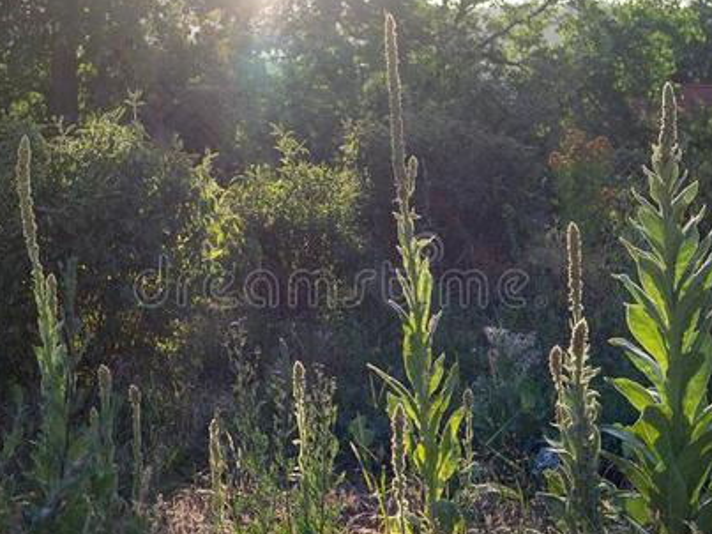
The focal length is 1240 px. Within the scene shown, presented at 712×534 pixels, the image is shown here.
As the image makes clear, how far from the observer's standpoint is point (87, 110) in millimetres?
20063

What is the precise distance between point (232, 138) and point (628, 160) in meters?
5.81

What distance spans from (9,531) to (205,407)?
3390 mm

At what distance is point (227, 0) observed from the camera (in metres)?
21.5

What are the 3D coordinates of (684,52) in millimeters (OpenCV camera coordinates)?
(9722, -6351, 36875)

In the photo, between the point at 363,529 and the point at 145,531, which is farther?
the point at 363,529

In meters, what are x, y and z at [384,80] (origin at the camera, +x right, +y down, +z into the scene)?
(0.34, -2.22, 14.75)

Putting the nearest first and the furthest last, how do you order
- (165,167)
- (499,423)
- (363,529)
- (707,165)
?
1. (363,529)
2. (499,423)
3. (165,167)
4. (707,165)

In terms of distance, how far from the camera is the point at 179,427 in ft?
21.7

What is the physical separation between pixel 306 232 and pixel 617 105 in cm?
1008

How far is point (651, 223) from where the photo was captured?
3599 millimetres

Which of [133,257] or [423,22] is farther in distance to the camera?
[423,22]

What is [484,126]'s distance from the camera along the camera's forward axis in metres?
12.4

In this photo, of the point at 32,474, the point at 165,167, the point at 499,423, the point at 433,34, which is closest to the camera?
the point at 32,474

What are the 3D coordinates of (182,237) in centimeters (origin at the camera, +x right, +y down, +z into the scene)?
(-102, -17, 724)

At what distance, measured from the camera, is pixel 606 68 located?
19.9 metres

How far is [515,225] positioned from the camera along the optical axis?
11.0 meters

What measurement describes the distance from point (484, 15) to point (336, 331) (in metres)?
17.1

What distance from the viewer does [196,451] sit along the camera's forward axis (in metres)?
6.42

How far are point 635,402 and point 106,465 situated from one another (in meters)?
1.56

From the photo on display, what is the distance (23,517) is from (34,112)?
17.4 m

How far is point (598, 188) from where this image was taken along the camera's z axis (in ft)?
34.2

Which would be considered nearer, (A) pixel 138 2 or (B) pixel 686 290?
(B) pixel 686 290
